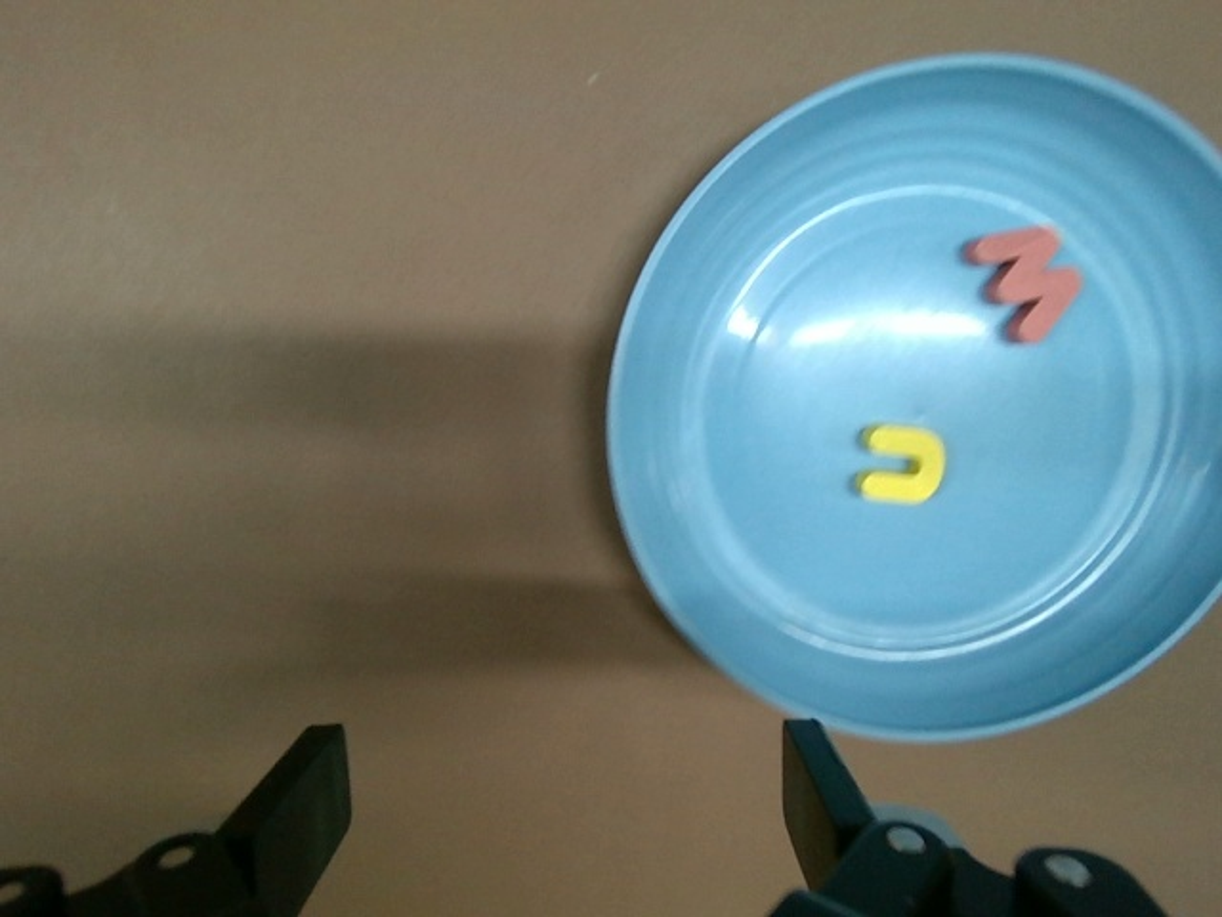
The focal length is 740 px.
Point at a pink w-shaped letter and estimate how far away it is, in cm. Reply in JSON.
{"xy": [1024, 285], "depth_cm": 21.9}
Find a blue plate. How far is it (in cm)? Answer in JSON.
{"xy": [808, 310], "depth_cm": 22.5}
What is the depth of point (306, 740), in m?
0.14
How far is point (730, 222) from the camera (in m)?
0.21
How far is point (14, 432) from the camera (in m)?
0.24
